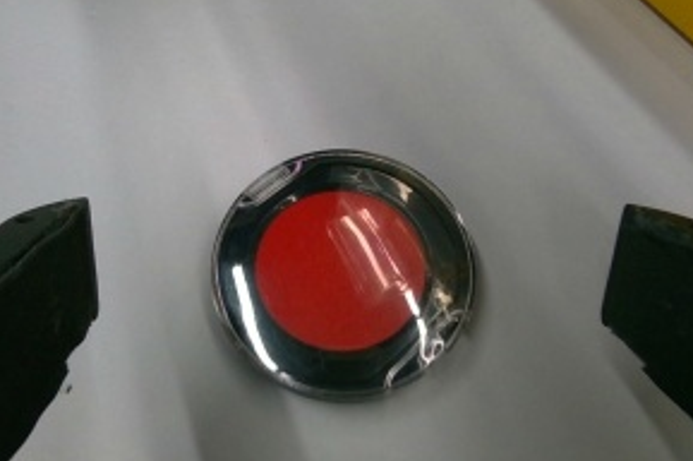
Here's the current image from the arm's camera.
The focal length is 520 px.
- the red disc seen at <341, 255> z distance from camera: 12.5cm
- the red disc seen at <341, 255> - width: 4.0cm
